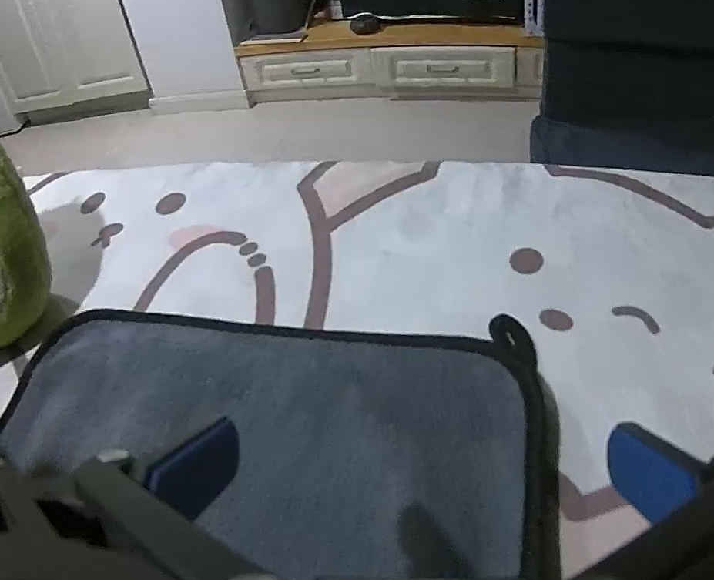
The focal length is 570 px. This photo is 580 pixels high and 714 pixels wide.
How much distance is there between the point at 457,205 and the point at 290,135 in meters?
1.650

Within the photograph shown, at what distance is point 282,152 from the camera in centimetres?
184.6

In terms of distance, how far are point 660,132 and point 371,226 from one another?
2.614 feet

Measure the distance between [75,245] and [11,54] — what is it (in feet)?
8.118

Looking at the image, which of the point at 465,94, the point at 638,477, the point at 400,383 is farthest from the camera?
the point at 465,94

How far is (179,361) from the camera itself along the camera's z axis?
30.3 centimetres

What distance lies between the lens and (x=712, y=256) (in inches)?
11.74

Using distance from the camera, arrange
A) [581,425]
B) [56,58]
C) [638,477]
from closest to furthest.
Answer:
[638,477]
[581,425]
[56,58]

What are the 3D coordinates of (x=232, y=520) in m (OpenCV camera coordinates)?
(-0.055, 0.099, 0.230)

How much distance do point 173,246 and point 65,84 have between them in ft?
7.851

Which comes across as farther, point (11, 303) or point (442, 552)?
point (11, 303)

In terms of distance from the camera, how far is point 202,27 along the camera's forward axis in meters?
1.901

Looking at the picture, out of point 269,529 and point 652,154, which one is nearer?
point 269,529

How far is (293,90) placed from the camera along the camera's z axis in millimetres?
2028

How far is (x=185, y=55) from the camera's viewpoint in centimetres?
200.7

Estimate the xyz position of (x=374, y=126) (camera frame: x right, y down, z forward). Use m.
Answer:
(0.052, -0.546, 1.870)

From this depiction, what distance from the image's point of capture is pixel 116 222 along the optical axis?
0.415 meters

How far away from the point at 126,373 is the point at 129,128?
2.182 m

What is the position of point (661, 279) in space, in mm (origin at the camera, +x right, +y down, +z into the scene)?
(172, -6, 294)

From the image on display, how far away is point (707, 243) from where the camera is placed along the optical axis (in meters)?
0.306

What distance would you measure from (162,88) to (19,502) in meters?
2.359

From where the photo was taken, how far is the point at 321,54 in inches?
74.31

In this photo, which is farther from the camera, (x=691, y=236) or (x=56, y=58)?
(x=56, y=58)
